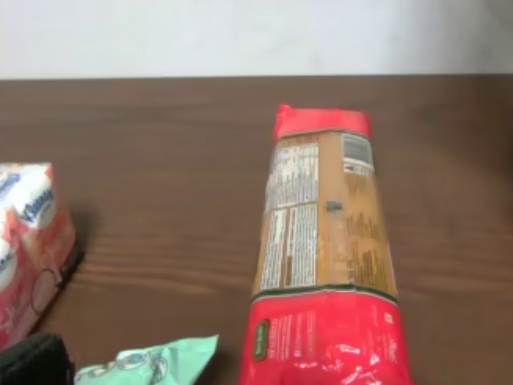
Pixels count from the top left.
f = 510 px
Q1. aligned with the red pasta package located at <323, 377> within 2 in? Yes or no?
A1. No.

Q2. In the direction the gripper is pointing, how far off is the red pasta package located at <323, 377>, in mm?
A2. 108 mm.

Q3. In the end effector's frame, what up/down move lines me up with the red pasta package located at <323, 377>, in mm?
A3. 120 mm down.

